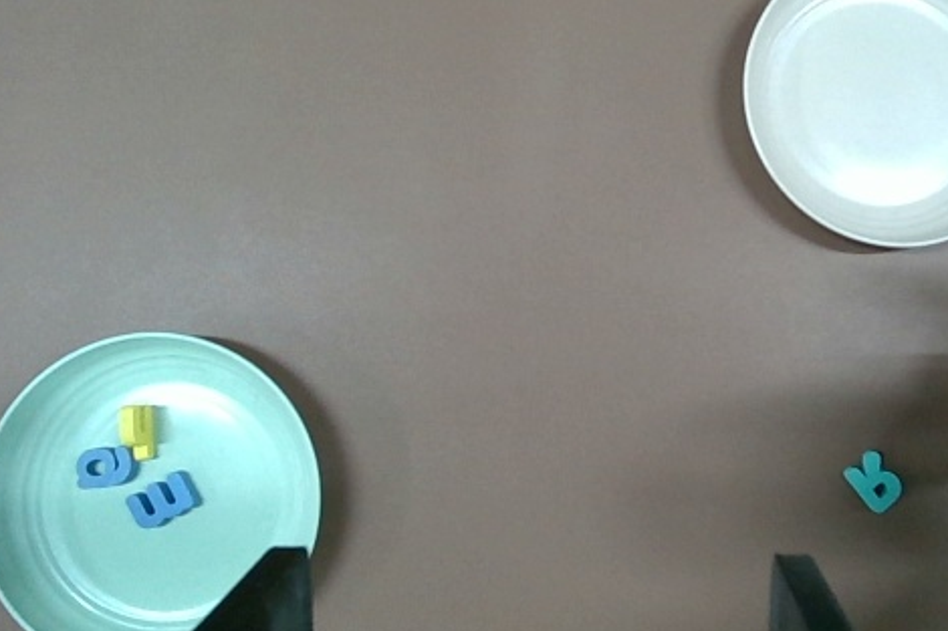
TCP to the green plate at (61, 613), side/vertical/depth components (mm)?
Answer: Shift 305mm left, 152mm down and 284mm forward.
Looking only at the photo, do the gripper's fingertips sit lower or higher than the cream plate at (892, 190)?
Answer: The gripper's fingertips are lower in the photo.
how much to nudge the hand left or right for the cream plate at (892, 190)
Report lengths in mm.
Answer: Estimate: 209mm right.
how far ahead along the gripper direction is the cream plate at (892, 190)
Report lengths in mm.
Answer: About 361mm.
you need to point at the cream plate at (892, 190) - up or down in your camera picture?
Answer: Up, as the camera sees it.
